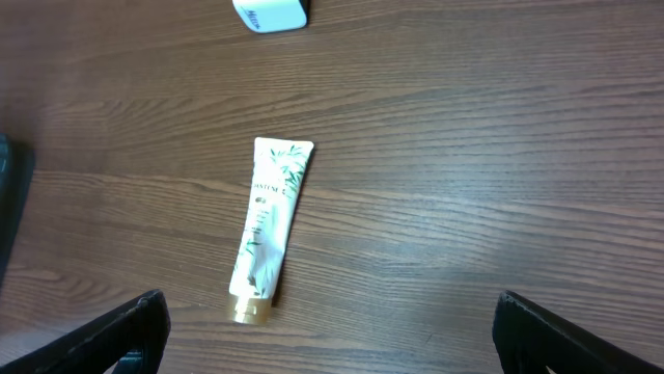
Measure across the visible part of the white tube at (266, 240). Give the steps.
Actual span ~ 20.8 cm
Endpoints: (252, 323), (284, 140)
Span in pixels = sqrt((284 - 252)**2 + (323 - 140)**2) = 186 px
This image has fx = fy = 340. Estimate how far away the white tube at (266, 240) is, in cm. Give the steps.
Distance from the camera = focal length * actual span / span in pixels = 340 * 20.8 / 186 = 38.0 cm
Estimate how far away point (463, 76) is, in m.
0.369
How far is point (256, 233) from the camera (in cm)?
36.6
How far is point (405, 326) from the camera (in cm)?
34.6
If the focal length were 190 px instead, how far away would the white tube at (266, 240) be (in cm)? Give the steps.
Distance from the camera = focal length * actual span / span in pixels = 190 * 20.8 / 186 = 21.2 cm
